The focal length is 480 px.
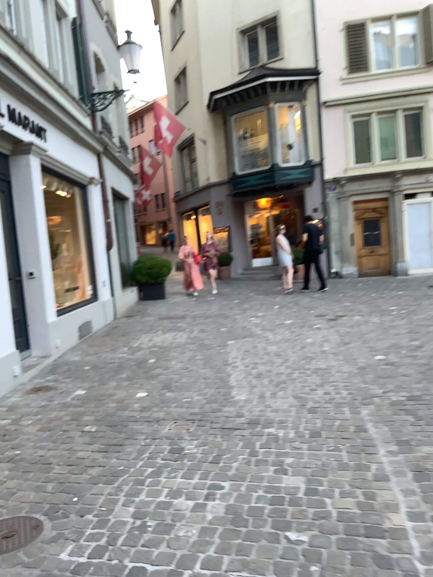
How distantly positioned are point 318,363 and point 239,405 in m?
1.39

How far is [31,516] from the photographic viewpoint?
8.09 feet

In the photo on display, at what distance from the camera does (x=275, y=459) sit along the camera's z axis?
2.90 metres

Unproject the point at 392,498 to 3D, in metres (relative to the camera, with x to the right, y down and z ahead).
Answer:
(0.89, 1.08, 2.43)

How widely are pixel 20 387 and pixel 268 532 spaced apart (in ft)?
10.9

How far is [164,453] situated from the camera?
3.08m

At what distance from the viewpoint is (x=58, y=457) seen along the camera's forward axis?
3115 mm

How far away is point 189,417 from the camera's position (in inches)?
145

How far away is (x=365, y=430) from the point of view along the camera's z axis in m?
3.24

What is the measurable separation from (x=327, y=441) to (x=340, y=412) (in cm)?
52

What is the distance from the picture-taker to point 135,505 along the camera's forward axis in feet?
8.22

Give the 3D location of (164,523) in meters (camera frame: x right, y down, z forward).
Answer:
(-0.24, 1.16, 2.33)

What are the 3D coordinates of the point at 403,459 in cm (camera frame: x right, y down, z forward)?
(109, 103, 282)

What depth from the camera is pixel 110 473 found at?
2857 millimetres

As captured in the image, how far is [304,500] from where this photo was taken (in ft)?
8.01
